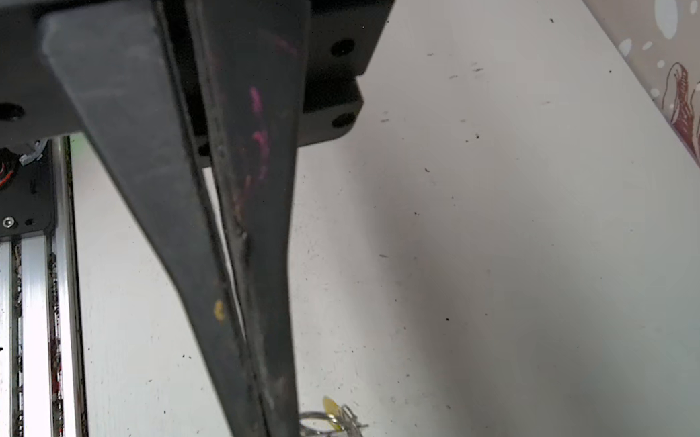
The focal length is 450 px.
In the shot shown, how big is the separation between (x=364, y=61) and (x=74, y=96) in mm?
78

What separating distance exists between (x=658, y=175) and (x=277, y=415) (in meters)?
0.637

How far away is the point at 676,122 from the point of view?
0.671 meters

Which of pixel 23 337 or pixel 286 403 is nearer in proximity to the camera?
pixel 286 403

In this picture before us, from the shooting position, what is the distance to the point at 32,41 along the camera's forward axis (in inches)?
2.78

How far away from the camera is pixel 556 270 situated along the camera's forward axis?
503mm

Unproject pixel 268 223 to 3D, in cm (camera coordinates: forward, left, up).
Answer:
(7.7, 1.4, -0.1)

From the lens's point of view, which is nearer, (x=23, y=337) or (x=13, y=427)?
(x=13, y=427)

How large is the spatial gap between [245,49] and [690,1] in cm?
73.9

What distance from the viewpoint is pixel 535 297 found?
483 millimetres

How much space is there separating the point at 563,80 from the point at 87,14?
657mm

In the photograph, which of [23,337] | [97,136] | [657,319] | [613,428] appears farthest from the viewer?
[657,319]

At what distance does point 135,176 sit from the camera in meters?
0.069

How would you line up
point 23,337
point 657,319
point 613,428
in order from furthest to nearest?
1. point 657,319
2. point 613,428
3. point 23,337

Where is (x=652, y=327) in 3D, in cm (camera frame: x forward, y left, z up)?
(50.2, -29.0, -10.1)

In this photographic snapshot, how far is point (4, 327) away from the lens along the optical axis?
13.40 inches

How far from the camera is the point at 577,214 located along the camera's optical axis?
0.541 m

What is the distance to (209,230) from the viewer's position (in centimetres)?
7.3

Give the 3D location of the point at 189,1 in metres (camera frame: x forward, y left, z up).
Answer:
(0.073, 0.027, 0.034)

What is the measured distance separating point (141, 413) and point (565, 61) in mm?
637

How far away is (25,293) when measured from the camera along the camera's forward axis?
1.172ft

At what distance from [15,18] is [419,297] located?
0.415 meters

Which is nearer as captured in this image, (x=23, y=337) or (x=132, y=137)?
(x=132, y=137)
